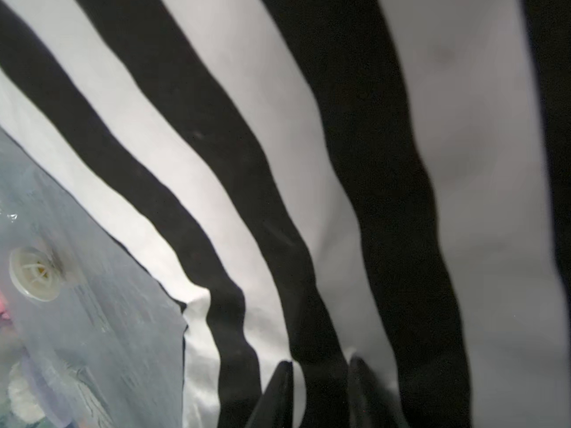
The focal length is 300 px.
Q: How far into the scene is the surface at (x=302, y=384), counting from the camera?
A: 114mm
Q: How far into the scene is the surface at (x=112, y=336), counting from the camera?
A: 260mm
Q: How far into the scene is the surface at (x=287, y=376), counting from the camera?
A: 92mm
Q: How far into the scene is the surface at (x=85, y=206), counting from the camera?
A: 171mm
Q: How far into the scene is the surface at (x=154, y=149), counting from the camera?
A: 116mm
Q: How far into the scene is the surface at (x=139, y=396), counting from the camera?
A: 273mm
